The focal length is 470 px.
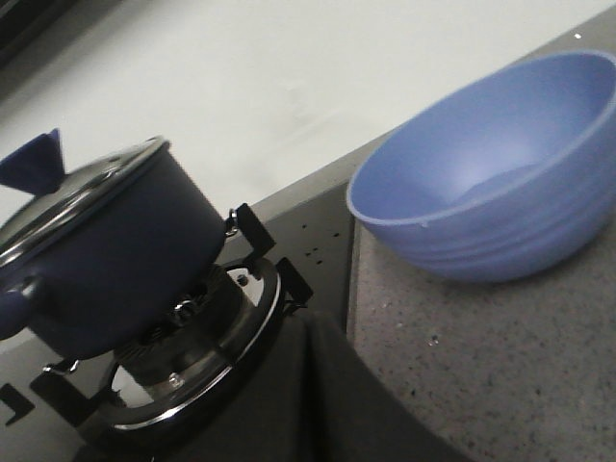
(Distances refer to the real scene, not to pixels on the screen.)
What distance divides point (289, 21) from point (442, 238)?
0.41 m

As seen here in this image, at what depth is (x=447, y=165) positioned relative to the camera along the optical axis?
337 millimetres

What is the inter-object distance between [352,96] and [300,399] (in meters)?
0.53

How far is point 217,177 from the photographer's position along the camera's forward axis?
63.5cm

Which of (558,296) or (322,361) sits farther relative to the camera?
(558,296)

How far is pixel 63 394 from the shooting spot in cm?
35.7

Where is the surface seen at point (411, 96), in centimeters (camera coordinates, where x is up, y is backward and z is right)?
(14.8, -56.4, 11.9)

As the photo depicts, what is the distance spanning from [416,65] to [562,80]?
0.992 feet

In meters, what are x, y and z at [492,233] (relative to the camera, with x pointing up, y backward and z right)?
(-0.005, -0.204, 0.078)

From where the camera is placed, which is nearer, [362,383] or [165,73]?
[362,383]

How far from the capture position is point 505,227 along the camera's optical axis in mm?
200

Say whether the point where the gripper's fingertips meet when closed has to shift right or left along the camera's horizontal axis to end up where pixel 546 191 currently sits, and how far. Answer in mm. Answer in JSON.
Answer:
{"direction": "right", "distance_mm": 92}

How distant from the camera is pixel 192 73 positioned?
1.881 ft

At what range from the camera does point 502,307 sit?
0.24m

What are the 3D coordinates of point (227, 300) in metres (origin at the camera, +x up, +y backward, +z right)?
(-0.063, -0.371, -0.066)

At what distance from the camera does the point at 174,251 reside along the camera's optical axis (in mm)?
315

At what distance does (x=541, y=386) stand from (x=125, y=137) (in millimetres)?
569

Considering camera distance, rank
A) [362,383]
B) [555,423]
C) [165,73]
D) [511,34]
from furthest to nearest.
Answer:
[165,73]
[511,34]
[555,423]
[362,383]

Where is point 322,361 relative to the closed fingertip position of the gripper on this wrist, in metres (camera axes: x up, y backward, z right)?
(0.005, 0.028, 0.001)

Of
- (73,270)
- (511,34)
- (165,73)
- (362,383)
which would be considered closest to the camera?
(362,383)

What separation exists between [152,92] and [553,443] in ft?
1.83

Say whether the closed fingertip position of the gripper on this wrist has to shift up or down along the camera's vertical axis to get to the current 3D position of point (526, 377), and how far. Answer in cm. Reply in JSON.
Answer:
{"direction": "down", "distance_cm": 3.6}

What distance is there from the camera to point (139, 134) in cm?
61.6

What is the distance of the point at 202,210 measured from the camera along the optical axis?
1.145 feet

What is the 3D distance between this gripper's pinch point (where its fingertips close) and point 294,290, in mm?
257

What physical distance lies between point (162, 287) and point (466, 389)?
0.639ft
